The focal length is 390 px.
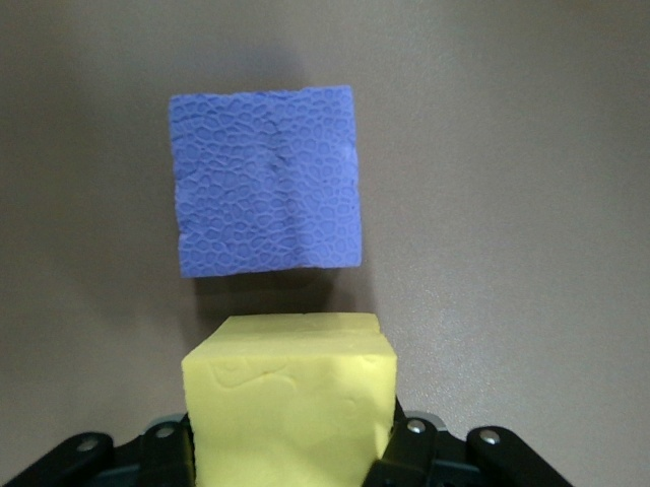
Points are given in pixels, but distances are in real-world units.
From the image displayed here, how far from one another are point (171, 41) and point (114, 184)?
72 mm

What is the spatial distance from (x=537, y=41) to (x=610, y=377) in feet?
0.547

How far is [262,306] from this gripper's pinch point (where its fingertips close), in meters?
0.043

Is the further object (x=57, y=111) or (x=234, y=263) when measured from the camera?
(x=57, y=111)

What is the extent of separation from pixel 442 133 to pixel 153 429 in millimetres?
166

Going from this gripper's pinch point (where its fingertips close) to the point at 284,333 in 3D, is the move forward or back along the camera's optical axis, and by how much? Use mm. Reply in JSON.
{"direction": "back", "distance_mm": 31}

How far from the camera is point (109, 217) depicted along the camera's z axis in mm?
185

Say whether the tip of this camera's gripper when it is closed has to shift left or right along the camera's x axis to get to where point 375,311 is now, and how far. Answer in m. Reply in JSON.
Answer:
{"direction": "right", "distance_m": 0.034}

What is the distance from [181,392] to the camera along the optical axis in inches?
7.43

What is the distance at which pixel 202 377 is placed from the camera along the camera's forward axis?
10.7cm

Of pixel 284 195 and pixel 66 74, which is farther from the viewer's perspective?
pixel 66 74

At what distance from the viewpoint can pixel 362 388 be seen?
4.18 inches

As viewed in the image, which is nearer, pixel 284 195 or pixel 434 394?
pixel 284 195

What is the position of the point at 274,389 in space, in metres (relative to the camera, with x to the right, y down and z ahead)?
(-0.014, 0.039, 0.107)

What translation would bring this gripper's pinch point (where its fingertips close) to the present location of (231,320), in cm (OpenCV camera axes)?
(-3.0, -2.8, 0.3)

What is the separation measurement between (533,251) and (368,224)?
0.265 ft

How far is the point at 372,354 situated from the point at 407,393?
9.7cm

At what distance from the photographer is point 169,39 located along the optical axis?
181 millimetres

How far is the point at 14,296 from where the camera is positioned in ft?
0.609

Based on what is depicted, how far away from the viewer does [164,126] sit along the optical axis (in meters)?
0.183

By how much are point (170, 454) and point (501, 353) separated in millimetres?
154

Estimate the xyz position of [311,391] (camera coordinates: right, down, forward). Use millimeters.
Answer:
(-4, 40, 107)

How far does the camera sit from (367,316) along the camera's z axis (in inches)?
6.72

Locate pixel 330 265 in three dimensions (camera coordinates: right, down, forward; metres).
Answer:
(0.001, 0.006, 0.128)

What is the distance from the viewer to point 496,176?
186 millimetres
